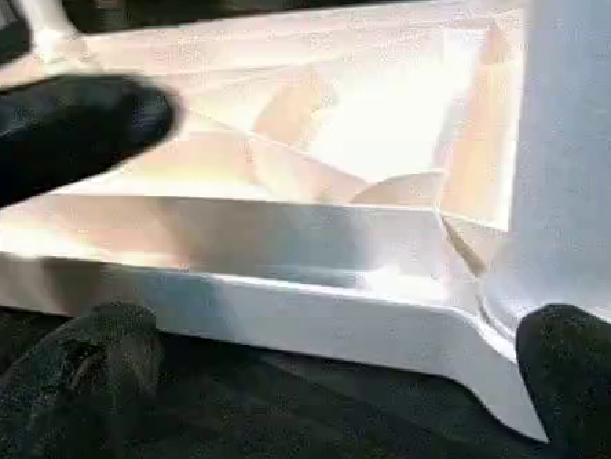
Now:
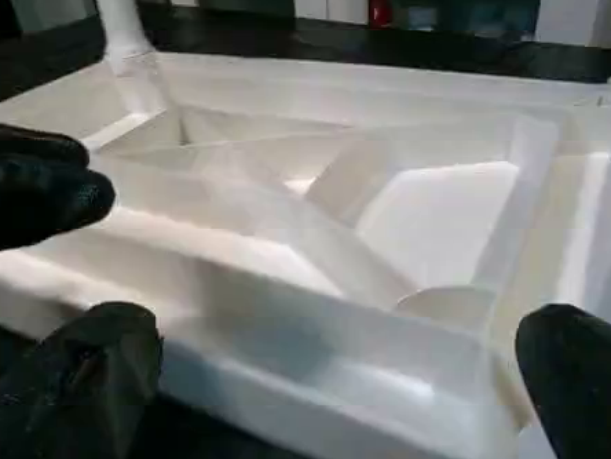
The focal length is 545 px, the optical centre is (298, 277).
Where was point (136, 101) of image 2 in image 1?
hidden
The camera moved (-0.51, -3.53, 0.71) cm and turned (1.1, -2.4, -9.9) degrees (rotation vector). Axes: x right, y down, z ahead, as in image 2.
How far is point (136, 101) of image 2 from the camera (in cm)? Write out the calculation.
Match in image 1: hidden, so can't triangulate
Depth ~ 48.7 cm
